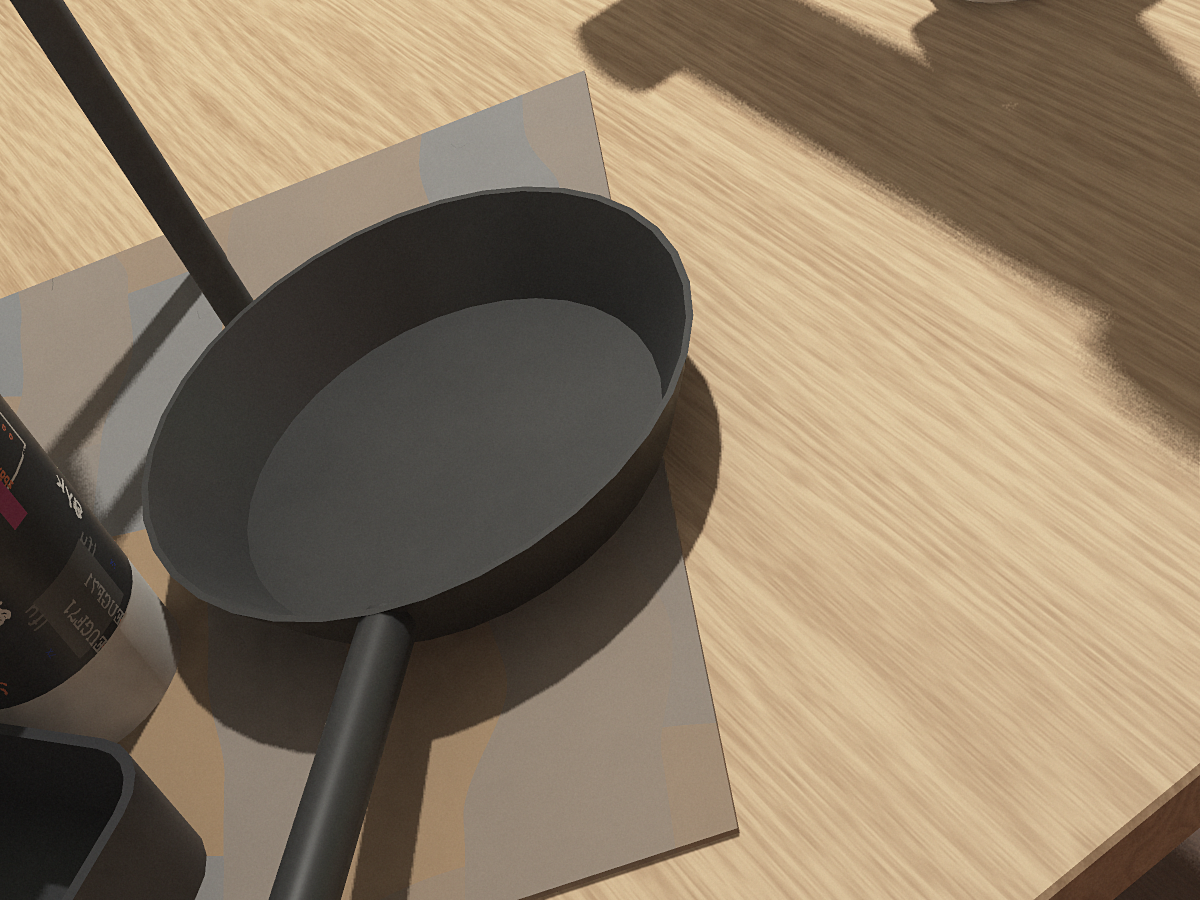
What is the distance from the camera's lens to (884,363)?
2.685 ft

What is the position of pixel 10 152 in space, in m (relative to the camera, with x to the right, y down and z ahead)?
(-0.339, -0.171, 1.205)

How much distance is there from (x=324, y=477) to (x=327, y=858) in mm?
258

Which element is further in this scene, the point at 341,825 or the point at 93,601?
the point at 93,601

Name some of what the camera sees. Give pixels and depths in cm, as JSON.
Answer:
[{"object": "pan", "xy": [418, 448], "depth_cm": 87.5}]

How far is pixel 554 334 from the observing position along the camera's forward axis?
0.895 m

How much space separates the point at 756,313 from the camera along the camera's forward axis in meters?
0.867

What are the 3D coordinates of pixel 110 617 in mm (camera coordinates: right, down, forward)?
(-188, 64, 805)

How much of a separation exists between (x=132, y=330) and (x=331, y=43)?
0.746 feet

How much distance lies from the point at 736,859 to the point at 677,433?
0.680 ft

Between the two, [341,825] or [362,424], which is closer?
[341,825]

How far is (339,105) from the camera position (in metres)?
1.107

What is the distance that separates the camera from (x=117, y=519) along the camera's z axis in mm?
923

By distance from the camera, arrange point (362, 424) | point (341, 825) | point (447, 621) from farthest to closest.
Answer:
1. point (362, 424)
2. point (447, 621)
3. point (341, 825)

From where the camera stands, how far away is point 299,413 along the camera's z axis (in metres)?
0.922

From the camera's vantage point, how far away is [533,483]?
834 mm

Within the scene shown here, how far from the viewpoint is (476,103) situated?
1.059 meters

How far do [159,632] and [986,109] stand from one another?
414mm
